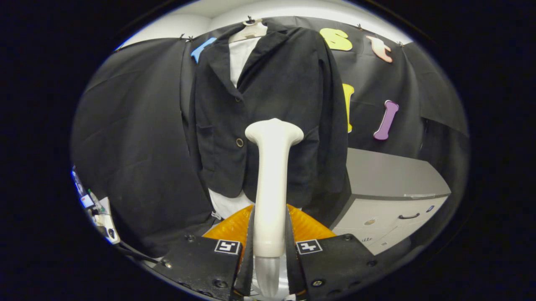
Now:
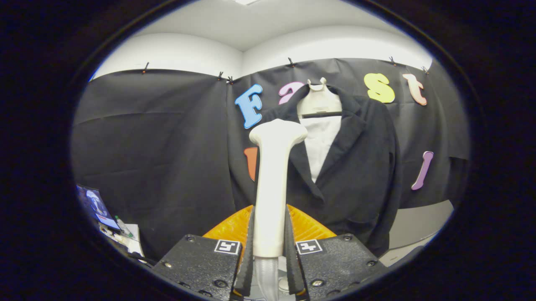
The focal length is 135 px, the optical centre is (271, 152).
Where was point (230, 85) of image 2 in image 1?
[189, 43]
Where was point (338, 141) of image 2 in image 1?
[257, 48]
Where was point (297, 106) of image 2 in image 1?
[230, 37]
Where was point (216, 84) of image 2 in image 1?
[176, 43]
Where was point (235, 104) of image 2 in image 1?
[191, 56]
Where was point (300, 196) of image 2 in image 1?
[220, 106]
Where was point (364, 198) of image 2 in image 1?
[291, 102]
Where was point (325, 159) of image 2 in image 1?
[245, 64]
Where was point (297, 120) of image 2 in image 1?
[225, 44]
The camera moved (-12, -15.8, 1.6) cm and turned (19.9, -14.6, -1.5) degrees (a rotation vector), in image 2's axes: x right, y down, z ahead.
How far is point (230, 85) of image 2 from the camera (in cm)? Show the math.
Match in image 1: (189, 43)
Lens distortion: too large to triangulate
Depth ≈ 106.1 cm
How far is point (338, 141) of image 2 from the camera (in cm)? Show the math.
Match in image 1: (257, 48)
Lens distortion: too large to triangulate
Depth ≈ 29.9 cm
